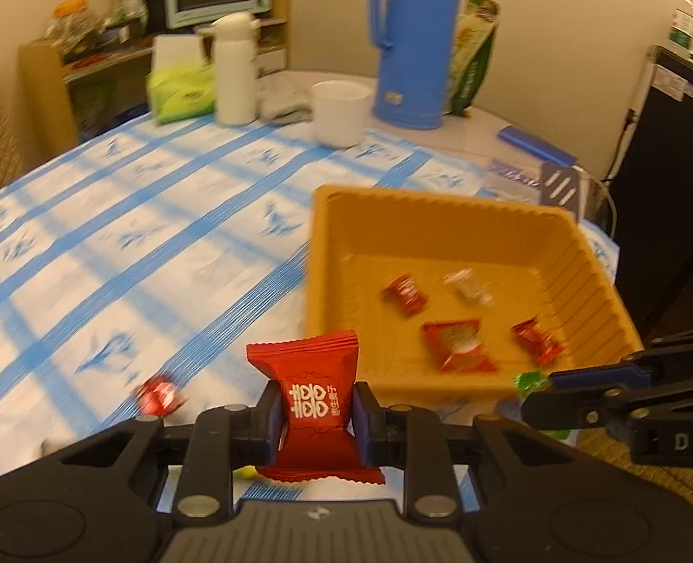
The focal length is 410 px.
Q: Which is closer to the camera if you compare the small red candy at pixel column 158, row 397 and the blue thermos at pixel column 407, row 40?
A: The small red candy
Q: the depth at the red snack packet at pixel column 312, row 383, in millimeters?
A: 145 millimeters
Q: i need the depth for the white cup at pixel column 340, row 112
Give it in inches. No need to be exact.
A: 21 inches
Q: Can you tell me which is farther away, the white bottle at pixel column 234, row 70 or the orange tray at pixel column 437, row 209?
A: The white bottle
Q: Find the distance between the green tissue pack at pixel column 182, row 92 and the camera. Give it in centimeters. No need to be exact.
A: 60 centimeters
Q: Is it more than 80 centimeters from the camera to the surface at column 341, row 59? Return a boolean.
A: True
